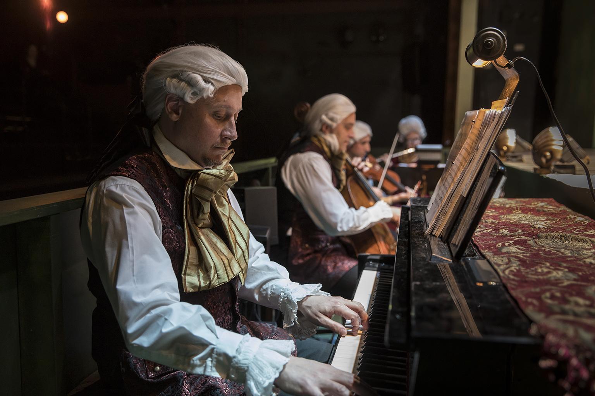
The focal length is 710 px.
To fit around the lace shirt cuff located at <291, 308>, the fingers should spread 0.12 m.
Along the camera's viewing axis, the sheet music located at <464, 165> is 1.57 m out.
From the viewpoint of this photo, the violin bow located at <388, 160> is 4.21 m away.
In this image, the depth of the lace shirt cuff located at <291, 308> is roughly 1.70 m.
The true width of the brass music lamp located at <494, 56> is 0.08 m.
